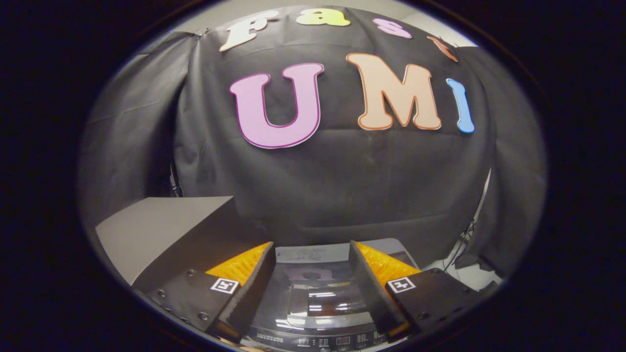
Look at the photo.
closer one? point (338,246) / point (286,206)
point (338,246)
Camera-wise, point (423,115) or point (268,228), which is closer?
point (423,115)
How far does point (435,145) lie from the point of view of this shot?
~16.8 in
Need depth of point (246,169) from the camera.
~19.6 in
